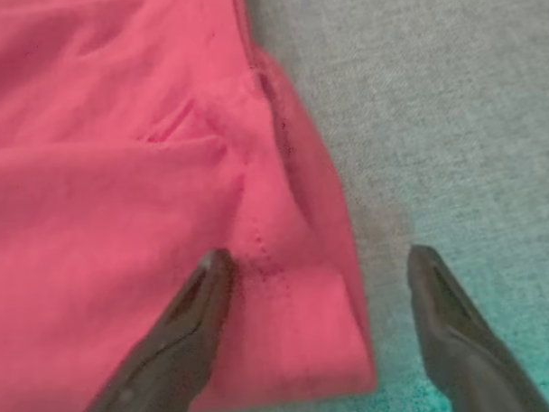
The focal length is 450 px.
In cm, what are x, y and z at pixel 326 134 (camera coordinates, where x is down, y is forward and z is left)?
(-2.0, 12.2, -1.4)

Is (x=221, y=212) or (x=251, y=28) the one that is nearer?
(x=221, y=212)

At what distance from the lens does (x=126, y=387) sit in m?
0.074

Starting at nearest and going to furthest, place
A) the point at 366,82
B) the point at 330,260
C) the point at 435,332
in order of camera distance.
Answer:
the point at 435,332
the point at 330,260
the point at 366,82

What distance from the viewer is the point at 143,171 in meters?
0.115

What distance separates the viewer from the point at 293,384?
3.74 inches

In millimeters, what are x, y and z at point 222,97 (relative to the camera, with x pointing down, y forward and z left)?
(-27, 115, 13)

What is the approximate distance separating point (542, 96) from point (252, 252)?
0.088 m

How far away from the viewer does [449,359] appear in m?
0.077

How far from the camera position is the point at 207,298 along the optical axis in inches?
3.64

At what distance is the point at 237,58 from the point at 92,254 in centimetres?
6.3

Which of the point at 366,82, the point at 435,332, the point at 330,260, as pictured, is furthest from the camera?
the point at 366,82

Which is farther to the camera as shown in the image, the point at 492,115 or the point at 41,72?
the point at 41,72

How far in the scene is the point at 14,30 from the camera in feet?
0.484

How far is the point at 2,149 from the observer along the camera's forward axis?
4.90 inches

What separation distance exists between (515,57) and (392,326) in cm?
8.4

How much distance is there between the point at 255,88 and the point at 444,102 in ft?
0.169

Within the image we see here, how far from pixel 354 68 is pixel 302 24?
0.082ft

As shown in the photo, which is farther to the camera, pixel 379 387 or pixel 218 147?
pixel 218 147

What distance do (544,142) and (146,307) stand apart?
10.7cm

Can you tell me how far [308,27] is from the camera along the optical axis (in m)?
0.141

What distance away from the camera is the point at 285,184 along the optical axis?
0.103 metres

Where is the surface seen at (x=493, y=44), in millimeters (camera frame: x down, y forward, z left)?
(-47, 125, -63)
